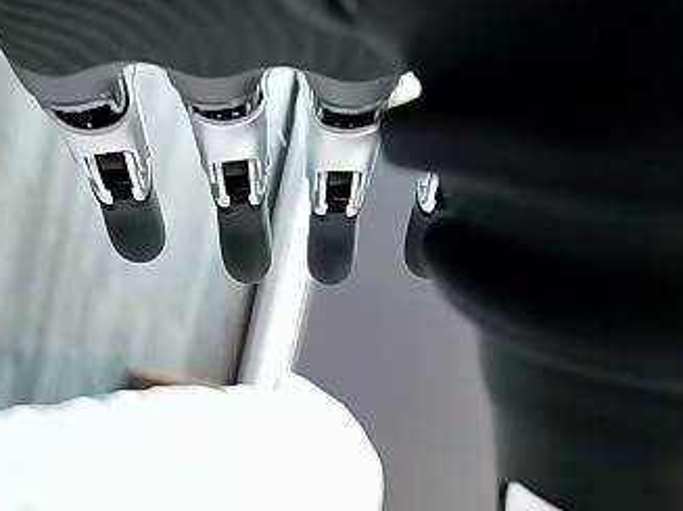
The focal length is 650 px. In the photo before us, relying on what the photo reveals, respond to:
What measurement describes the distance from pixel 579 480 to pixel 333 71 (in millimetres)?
63

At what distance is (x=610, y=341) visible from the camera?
0.208ft

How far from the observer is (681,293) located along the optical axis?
0.06 meters

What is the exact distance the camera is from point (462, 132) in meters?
0.07

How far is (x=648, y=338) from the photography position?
6.2 centimetres

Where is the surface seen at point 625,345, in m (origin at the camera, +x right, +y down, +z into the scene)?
(0.027, 0.009, 0.063)

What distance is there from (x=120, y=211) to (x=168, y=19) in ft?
0.31

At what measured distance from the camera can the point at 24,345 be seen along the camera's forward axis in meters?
0.88

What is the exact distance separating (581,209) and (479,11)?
0.02 m

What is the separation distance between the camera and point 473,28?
0.06 metres

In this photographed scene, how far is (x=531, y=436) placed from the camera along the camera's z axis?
7.5 centimetres

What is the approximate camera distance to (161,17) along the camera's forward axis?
8.8 cm

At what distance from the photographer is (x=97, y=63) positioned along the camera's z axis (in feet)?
0.33

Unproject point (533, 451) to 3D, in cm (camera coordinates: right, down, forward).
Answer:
(2.3, 2.3, 7.5)

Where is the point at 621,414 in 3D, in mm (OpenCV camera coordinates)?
(29, 17, 67)
